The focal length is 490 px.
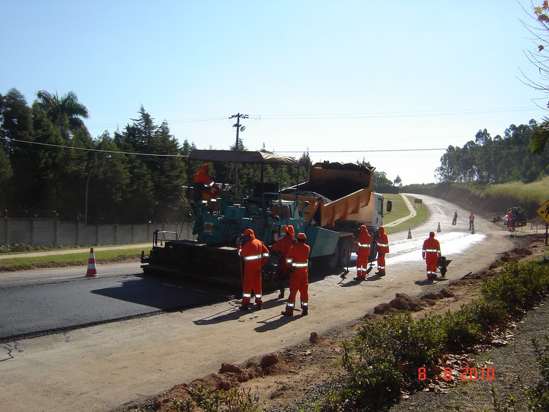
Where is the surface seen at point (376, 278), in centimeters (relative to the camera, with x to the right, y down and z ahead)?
(305, 218, 1487)

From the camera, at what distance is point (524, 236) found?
34.3 metres

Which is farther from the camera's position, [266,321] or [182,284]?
[182,284]

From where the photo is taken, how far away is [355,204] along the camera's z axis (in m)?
17.6

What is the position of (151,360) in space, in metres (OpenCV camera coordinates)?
(-1.63, 2.04, 6.54)

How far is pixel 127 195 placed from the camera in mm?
33125

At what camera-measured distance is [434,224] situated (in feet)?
160

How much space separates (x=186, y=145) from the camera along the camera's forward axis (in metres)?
41.7

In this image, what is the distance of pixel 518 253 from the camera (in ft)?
72.3

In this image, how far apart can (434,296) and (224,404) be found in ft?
26.9

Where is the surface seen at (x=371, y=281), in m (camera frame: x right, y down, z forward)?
(2.79, 2.19, 14.27)

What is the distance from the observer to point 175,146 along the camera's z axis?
118ft

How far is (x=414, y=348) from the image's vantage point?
5.49 meters

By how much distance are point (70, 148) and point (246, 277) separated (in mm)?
23946

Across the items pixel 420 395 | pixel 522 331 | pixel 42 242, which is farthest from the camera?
pixel 42 242

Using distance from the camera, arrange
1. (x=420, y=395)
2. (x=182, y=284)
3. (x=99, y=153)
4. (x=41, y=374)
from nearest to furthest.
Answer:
(x=420, y=395), (x=41, y=374), (x=182, y=284), (x=99, y=153)

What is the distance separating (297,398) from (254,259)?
4816 millimetres

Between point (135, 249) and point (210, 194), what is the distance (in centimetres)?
1013

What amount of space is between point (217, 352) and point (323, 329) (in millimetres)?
2324

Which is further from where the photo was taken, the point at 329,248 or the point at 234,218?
the point at 329,248

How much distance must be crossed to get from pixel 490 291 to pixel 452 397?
14.8 ft

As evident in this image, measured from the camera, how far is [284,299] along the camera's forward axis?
441 inches
